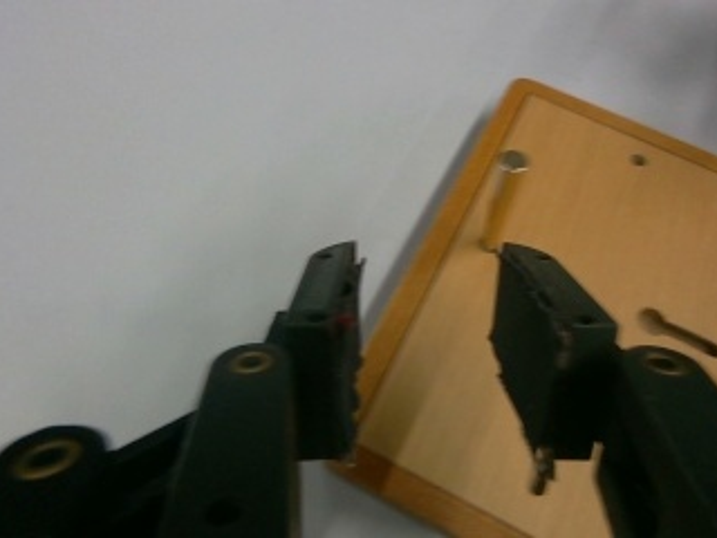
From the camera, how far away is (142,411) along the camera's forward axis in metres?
0.16

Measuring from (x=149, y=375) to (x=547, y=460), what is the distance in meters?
0.13

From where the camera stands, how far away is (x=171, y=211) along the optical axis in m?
0.19

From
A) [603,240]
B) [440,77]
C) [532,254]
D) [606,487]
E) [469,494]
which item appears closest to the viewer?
[606,487]

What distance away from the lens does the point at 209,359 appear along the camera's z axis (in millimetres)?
165

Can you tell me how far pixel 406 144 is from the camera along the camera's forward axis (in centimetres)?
21.1

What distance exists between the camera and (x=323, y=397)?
7.9 centimetres

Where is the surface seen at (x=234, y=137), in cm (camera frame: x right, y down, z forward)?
(-5.2, -5.6, 20.9)

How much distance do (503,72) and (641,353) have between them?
200 mm

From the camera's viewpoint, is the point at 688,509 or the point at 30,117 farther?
the point at 30,117

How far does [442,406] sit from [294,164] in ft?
0.38

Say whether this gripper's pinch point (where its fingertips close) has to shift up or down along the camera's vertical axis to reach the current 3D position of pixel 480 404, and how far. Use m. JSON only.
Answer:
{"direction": "down", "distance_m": 0.032}

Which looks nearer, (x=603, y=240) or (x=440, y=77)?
(x=603, y=240)

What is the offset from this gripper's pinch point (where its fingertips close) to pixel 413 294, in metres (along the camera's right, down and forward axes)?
(0.002, 0.001, 0.041)

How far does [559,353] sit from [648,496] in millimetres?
21

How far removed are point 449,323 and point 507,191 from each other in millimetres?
44

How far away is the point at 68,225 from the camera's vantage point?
18.7 centimetres

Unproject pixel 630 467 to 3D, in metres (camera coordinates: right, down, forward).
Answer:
(0.038, 0.027, 0.065)

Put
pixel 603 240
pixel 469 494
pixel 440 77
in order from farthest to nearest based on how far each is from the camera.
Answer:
pixel 440 77, pixel 603 240, pixel 469 494

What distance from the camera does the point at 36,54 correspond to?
0.23 metres

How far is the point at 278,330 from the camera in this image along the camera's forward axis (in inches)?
3.25

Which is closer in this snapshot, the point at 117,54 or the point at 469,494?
the point at 469,494

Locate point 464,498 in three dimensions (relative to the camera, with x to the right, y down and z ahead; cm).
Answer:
(2.8, 6.1, 12.7)

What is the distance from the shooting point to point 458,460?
13.1 centimetres

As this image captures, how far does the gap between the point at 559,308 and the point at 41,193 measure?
7.73 inches

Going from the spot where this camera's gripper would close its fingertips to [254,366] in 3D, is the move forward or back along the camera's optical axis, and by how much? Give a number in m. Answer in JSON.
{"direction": "back", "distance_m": 0.040}

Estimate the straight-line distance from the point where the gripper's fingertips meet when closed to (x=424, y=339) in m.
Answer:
0.04
